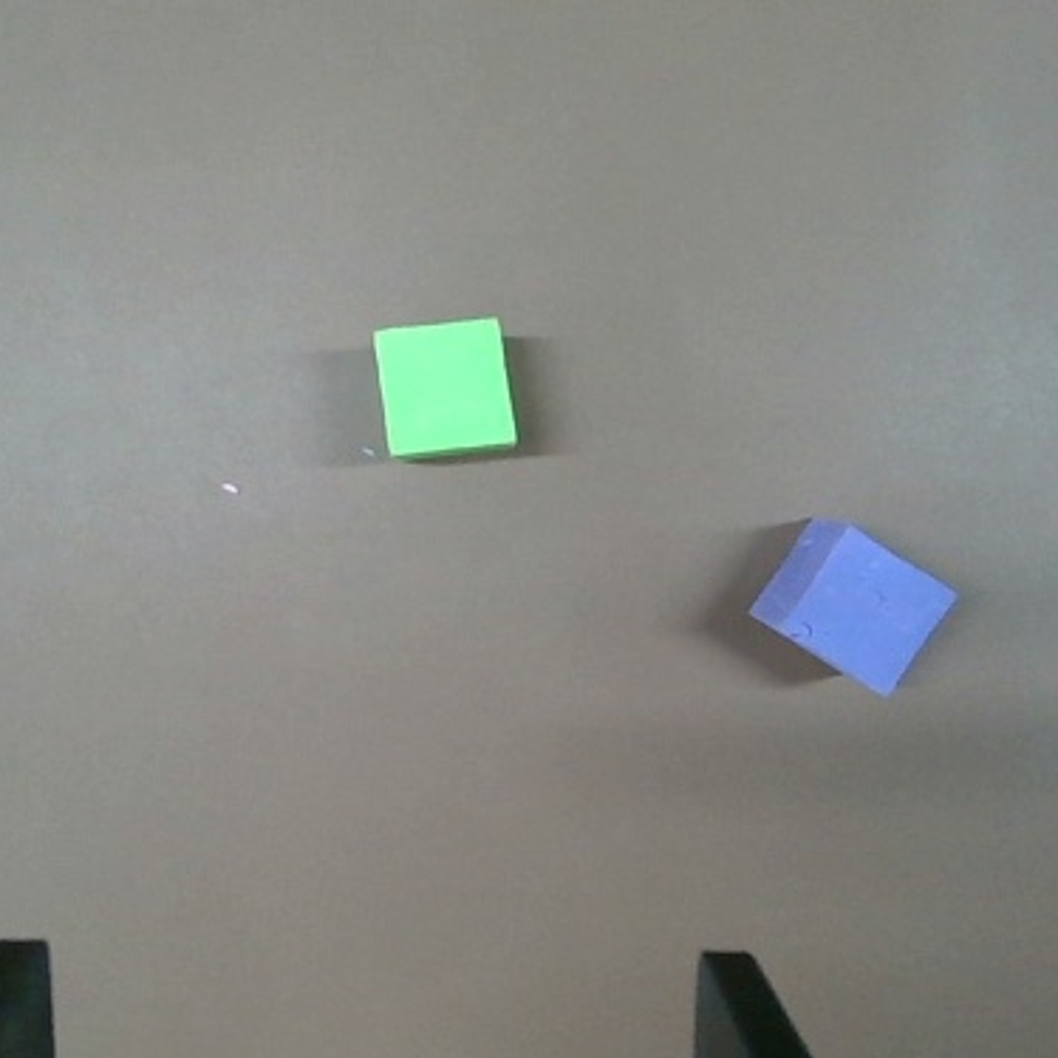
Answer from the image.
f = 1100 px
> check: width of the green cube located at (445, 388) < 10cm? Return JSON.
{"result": true}
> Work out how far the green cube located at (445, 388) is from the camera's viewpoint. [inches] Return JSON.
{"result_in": 20.2}
